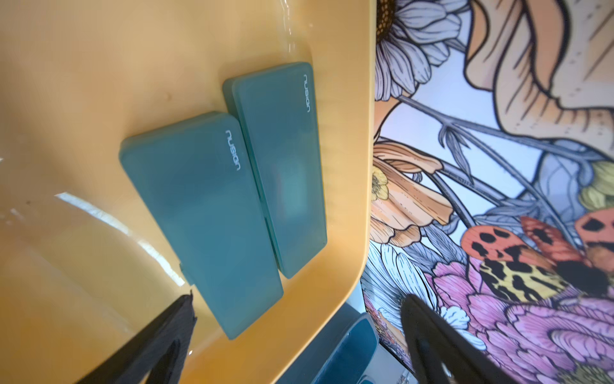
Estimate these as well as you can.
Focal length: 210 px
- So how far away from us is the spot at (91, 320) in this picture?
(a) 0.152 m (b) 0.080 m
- a
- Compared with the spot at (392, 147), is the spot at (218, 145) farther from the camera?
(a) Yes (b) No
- b
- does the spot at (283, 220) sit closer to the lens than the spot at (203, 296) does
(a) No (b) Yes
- a
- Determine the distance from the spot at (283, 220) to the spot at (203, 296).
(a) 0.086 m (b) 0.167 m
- a
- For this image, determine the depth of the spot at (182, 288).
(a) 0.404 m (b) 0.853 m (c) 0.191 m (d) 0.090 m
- c
